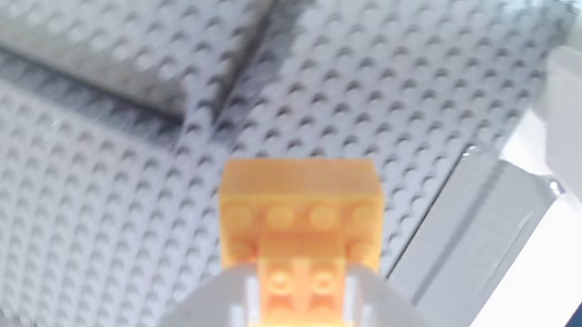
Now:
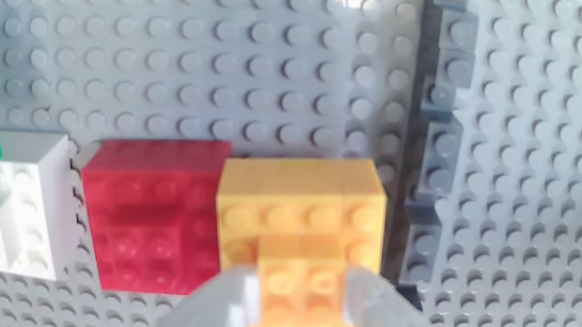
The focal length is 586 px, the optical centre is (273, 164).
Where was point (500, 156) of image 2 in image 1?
out of view
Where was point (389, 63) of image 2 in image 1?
out of view
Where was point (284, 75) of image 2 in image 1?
out of view
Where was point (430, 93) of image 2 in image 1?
out of view
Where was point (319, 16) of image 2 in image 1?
out of view
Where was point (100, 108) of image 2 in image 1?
out of view
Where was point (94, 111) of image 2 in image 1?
out of view
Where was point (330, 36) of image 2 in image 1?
out of view
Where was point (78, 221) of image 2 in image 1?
out of view
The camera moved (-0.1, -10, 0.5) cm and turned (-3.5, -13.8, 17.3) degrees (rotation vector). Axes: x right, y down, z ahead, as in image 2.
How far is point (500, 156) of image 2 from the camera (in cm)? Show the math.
Same point in image 1: out of view, so can't triangulate
Depth by eye ≈ 13.7 cm
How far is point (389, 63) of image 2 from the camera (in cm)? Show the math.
Same point in image 1: out of view, so can't triangulate
Depth by eye ≈ 12.9 cm
